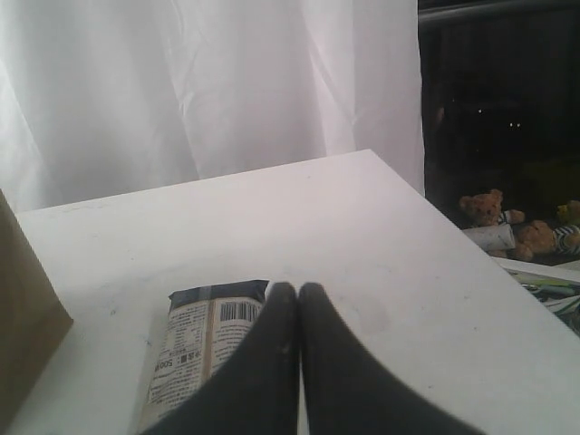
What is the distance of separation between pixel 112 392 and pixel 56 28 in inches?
22.97

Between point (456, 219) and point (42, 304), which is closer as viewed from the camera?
point (42, 304)

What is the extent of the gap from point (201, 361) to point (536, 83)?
2.052 m

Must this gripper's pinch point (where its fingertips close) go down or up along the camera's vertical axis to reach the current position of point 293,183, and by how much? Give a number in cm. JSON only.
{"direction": "up", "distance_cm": 5.6}

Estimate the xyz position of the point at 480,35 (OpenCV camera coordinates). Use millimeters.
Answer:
(743, -633, 1748)

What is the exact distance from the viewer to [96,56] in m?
0.728

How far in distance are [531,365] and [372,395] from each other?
1.073ft

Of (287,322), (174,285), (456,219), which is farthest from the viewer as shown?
(456,219)

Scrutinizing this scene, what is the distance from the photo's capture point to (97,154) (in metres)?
0.793

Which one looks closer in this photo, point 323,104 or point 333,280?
point 333,280

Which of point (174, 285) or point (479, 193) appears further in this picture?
point (479, 193)

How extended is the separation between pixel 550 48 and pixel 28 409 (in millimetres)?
2138

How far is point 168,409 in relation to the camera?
0.312 m

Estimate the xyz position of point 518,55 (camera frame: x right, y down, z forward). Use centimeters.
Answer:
(94.6, -59.0, 185.7)

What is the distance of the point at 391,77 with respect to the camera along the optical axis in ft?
2.712

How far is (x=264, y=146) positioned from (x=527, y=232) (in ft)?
4.095

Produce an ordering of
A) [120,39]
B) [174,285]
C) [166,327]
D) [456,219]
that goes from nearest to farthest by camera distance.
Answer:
1. [166,327]
2. [174,285]
3. [120,39]
4. [456,219]

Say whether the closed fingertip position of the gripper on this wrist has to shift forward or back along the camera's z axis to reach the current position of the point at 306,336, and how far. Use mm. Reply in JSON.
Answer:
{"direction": "back", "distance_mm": 31}

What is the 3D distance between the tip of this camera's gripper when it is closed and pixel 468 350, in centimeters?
28.7

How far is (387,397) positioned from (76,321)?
458 millimetres

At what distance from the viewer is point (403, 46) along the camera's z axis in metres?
0.807

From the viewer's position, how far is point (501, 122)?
6.563 feet

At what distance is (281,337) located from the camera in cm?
8.8

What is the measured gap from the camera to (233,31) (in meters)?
0.749

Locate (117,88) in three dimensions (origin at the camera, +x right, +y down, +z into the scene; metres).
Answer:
(-0.288, -0.186, 0.754)

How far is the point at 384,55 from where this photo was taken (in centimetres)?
80.5

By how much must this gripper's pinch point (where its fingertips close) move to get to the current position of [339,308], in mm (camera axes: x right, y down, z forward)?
(48, 70, 297)
